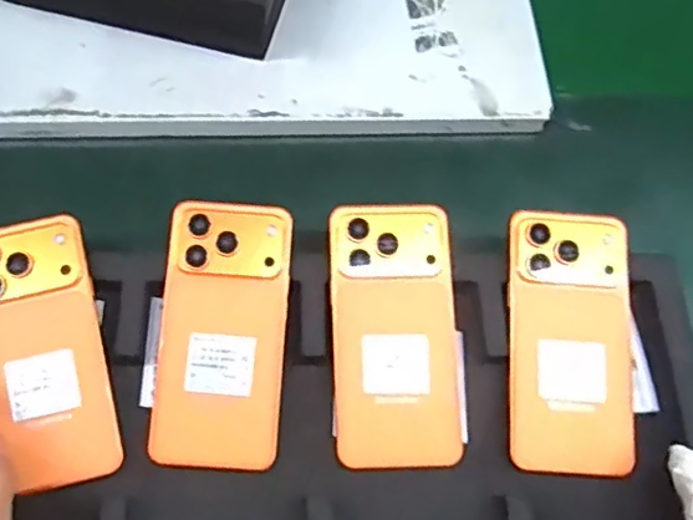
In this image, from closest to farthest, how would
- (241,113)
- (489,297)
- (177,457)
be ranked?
(177,457) < (489,297) < (241,113)

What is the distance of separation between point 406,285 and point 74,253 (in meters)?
0.21

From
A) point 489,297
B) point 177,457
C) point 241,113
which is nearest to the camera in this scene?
point 177,457

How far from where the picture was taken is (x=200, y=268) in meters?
0.43

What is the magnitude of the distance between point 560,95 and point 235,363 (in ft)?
1.12

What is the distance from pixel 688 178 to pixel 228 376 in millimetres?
379

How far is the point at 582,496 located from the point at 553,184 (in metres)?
0.23

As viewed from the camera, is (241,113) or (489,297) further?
(241,113)

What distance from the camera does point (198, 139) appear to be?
0.50m

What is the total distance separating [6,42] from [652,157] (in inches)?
20.07

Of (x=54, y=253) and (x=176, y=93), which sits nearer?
(x=54, y=253)

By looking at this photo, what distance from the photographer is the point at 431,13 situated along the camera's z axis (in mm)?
563

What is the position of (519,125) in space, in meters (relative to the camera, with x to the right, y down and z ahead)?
(0.130, -0.101, 0.533)

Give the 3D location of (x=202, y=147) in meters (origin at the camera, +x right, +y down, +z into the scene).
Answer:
(-0.104, -0.081, 0.498)

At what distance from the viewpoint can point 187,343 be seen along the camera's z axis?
42.0 centimetres

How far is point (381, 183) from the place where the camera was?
20.32 inches

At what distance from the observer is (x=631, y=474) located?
0.44 m

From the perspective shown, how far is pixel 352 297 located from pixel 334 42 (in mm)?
218

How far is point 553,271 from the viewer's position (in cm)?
45.4

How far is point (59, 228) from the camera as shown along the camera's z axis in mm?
428

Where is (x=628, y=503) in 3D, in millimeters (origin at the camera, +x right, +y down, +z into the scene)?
(170, 147, 433)

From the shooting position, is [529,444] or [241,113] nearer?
[529,444]

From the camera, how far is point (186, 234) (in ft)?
1.42
